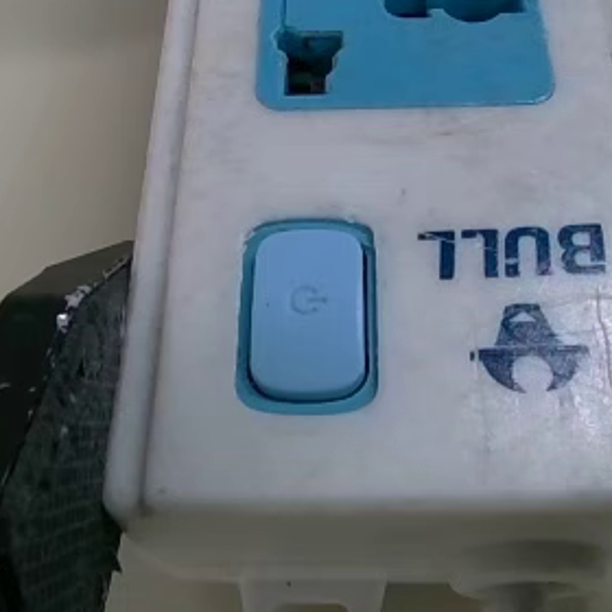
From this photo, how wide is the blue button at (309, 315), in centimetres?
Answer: Roughly 1.1 cm.
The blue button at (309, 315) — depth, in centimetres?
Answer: Depth: 7.6 cm.
